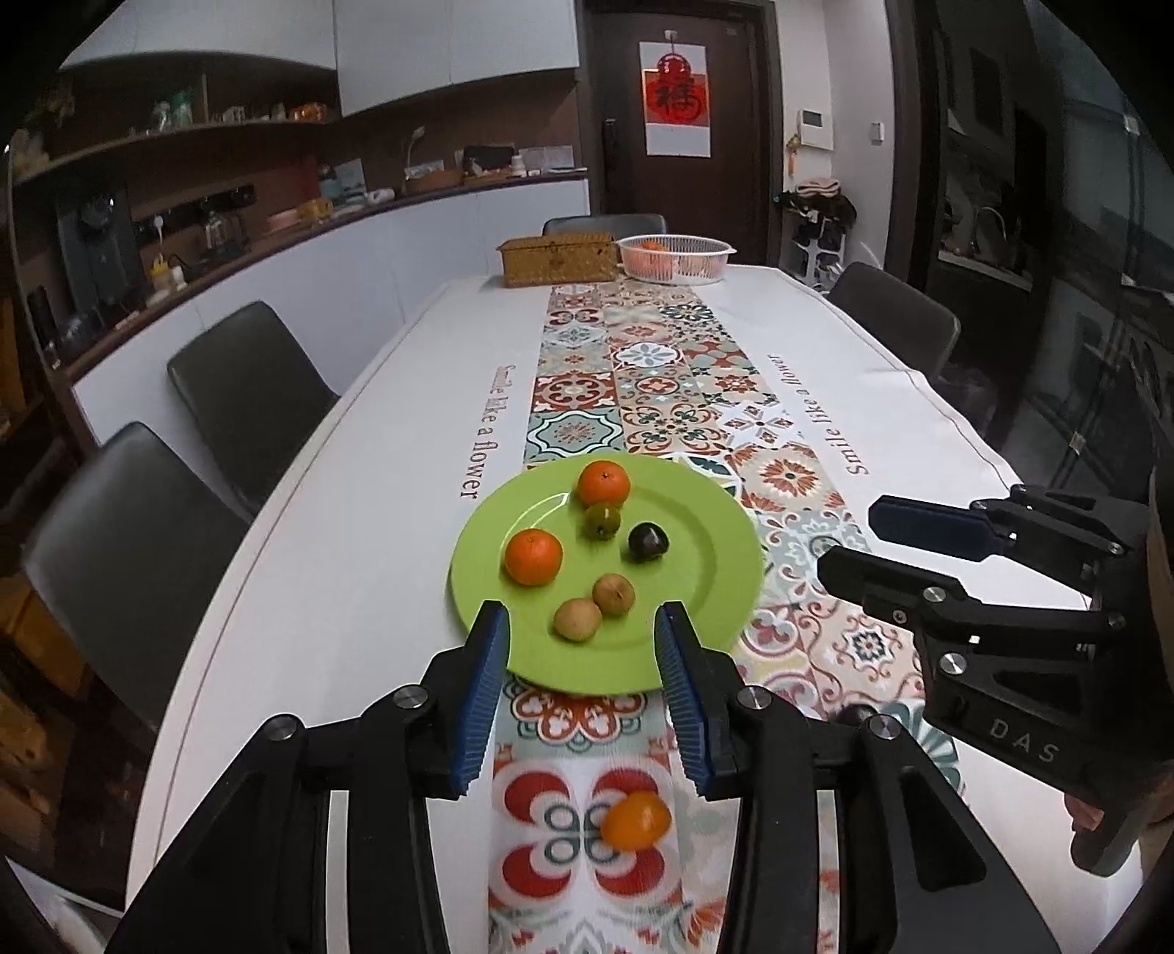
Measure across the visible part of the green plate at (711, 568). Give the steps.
Actual size ~ 21.5 cm
Edge pixels: (450, 574), (762, 574)
Size in the image = 762 - 450 = 312 px
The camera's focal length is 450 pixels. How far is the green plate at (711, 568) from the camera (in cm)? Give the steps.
Depth = focal length * actual size / size in the image = 450 * 21.5 / 312 = 31.0 cm
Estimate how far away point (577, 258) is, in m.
0.879
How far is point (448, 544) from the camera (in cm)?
35.6
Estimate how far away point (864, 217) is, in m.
1.444
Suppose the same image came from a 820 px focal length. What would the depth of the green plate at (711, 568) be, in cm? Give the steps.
Depth = focal length * actual size / size in the image = 820 * 21.5 / 312 = 56.5 cm
